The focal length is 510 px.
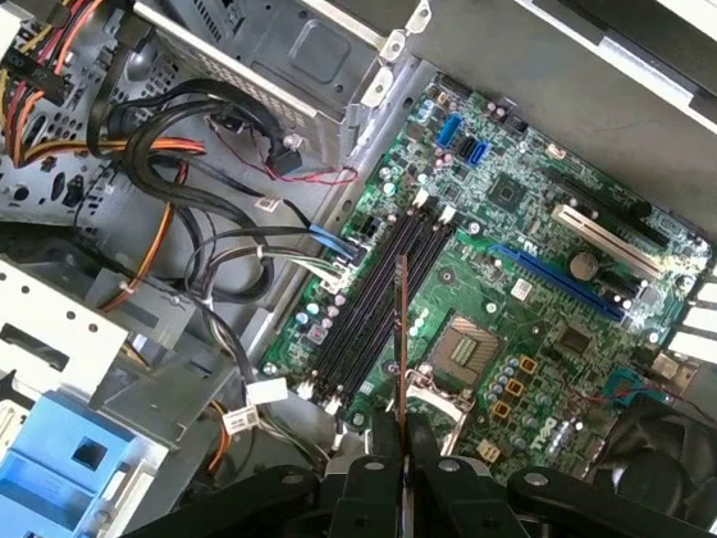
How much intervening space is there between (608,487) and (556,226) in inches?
6.72

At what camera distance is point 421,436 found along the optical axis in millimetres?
135

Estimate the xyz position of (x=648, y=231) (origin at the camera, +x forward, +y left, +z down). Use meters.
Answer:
(0.350, -0.203, -0.026)

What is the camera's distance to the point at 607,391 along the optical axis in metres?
0.36

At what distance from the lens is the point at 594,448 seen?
0.36 m

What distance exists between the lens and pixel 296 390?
1.151ft

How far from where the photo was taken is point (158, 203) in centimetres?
35.1

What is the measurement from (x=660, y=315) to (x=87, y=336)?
0.37 metres

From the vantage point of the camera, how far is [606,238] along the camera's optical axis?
1.133 feet

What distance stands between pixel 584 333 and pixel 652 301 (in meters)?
0.06

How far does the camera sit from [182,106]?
0.804 ft

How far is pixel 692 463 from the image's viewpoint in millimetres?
248

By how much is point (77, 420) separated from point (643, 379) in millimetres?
353

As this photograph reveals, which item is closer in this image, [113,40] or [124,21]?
[124,21]

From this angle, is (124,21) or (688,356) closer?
(124,21)

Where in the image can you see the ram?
[402, 346]

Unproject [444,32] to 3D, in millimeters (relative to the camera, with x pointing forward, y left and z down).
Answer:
(301, -52, -141)

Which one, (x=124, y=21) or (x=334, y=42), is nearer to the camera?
(x=124, y=21)
